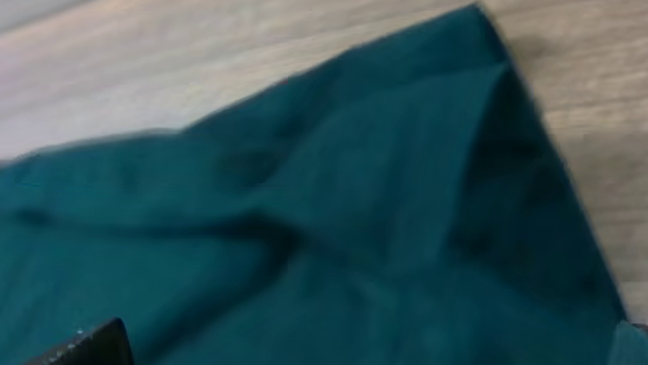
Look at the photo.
Q1. Farther one, the surface at <63, 147> or the surface at <93, 245>? Tell me briefly.
A1. The surface at <63, 147> is the more distant one.

Q2. Farther one, the surface at <143, 191> or the surface at <433, 204>? Tell me briefly.
A2. The surface at <143, 191> is the more distant one.

Q3. Farther one, the surface at <460, 46> or the surface at <516, 165>? Tell me briefly.
A3. The surface at <460, 46> is the more distant one.

